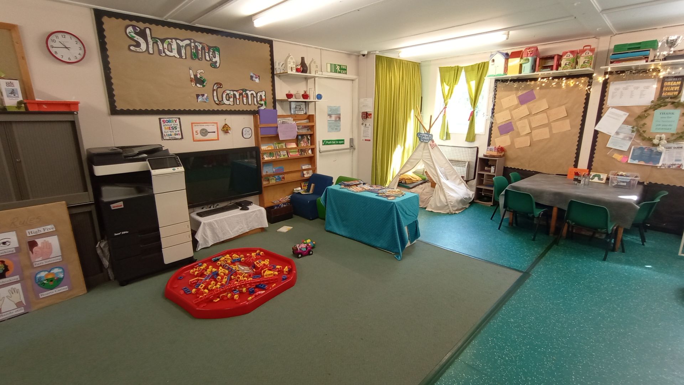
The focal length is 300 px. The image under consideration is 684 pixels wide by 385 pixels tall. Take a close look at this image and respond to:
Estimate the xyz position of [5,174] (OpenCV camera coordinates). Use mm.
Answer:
(-2853, -156, 2588)

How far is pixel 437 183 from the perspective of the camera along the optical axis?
5.39 m

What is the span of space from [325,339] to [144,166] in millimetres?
2484

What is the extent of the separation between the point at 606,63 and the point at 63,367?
7.00m

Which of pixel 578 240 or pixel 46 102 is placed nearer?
pixel 46 102

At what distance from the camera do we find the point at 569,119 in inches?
194

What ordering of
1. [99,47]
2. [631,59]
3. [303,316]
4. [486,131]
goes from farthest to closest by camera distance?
[486,131]
[631,59]
[99,47]
[303,316]

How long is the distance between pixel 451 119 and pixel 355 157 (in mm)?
2182

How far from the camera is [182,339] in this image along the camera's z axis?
238cm

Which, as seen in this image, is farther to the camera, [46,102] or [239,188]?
[239,188]

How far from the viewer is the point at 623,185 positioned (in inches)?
168

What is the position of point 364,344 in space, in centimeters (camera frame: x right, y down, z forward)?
(17, 116, 233)

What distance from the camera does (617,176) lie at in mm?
4281

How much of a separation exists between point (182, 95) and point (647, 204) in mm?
5919

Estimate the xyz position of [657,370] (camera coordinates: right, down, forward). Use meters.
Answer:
(2.15, 1.21, 2.08)

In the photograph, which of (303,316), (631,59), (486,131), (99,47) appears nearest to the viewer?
(303,316)

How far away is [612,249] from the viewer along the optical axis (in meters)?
3.91

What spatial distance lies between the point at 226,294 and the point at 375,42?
4193 millimetres

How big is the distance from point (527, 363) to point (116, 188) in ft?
12.9

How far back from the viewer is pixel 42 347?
2293mm

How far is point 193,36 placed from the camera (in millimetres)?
3844

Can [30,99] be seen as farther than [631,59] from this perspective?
No

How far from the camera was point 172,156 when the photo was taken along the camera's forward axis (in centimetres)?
326
